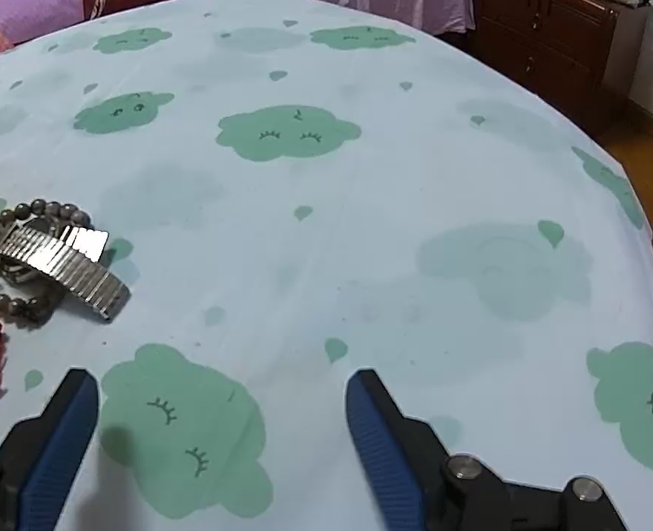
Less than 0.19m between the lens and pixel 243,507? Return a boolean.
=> True
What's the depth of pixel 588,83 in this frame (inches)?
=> Roughly 44.2in
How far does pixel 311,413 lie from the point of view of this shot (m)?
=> Roughly 0.123m
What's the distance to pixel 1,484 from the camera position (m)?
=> Roughly 0.059m
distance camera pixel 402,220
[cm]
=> Roughly 17.2cm
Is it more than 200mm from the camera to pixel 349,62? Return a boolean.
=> True
